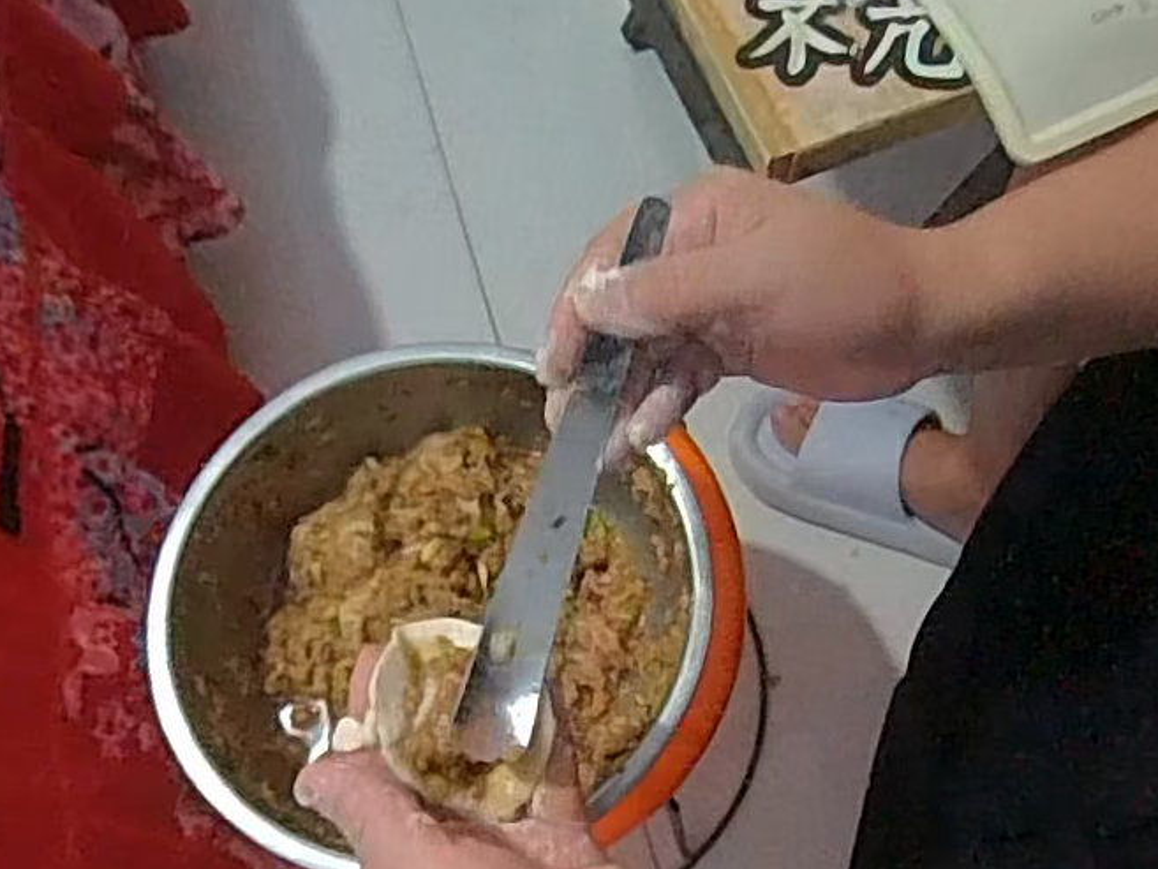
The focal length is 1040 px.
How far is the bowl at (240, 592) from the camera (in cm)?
46.6
